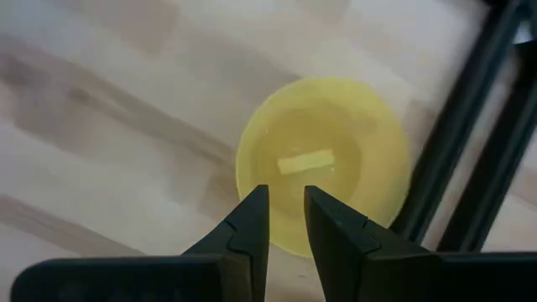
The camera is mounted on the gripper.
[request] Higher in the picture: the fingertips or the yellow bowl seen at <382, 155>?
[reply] the yellow bowl seen at <382, 155>
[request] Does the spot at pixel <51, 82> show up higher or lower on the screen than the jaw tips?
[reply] higher
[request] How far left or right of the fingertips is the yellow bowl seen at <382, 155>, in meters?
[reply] right 0.08
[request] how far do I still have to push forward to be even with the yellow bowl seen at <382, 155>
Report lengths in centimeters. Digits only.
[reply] 11
